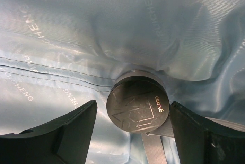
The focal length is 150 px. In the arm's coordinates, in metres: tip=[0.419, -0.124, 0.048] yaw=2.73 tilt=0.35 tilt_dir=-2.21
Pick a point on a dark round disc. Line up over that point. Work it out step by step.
Dark round disc: pixel (138, 106)
Where the gripper would land: (131, 103)
Error right in the image ≈ 0.006 m
Error up in the image ≈ 0.001 m
Image right, in the arm's axes = (cos(yaw), sin(yaw)) = (cos(2.73), sin(2.73)) = (-0.916, 0.400)
Image up, in the arm's axes = (-sin(yaw), cos(yaw)) = (-0.400, -0.916)
Move = error right * image right + error up * image up = 0.006 * (-0.916, 0.400) + 0.001 * (-0.400, -0.916) = (-0.006, 0.001) m
Goal = tip + move = (0.419, -0.124) + (-0.006, 0.001) = (0.413, -0.123) m
Distance to move = sqrt((-0.006)^2 + 0.001^2) = 0.006 m
Lined up already (within 0.02 m)? 0.006 < 0.02, so yes
